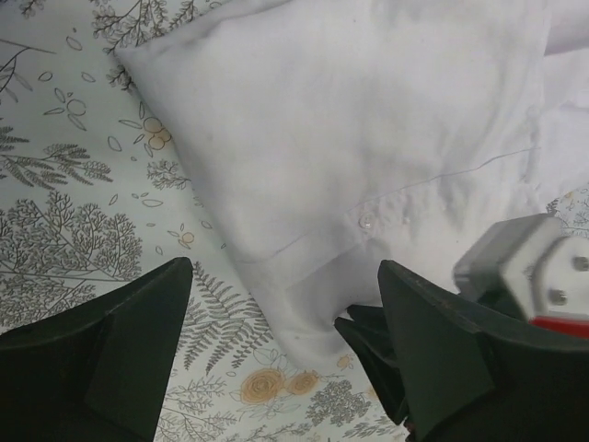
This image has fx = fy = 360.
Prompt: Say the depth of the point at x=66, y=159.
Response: approx. 18.8 cm

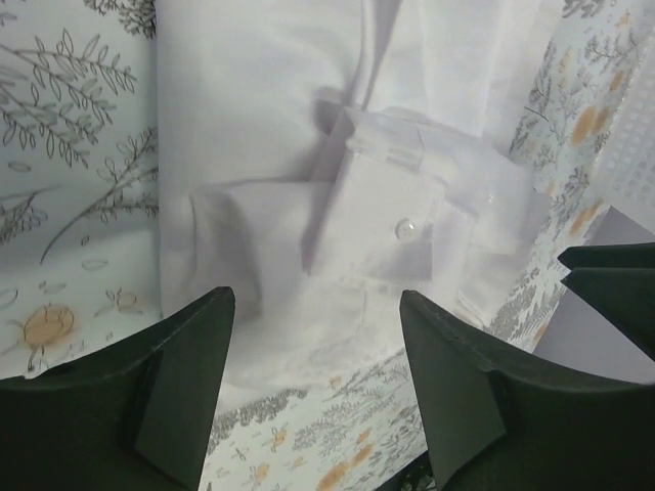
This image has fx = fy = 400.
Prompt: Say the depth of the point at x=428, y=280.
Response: approx. 21.6 cm

